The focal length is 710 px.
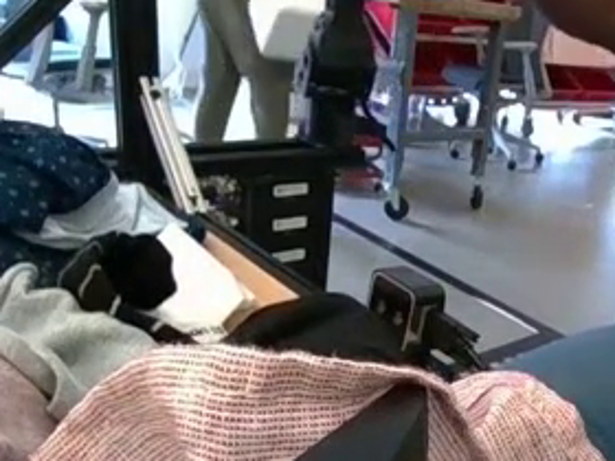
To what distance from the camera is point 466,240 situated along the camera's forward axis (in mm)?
2548

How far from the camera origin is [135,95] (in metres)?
0.782

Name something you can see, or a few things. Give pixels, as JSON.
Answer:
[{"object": "pink cloth", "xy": [189, 446]}]

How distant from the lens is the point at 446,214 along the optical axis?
2787mm

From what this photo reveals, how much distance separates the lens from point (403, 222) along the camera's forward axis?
266.4cm
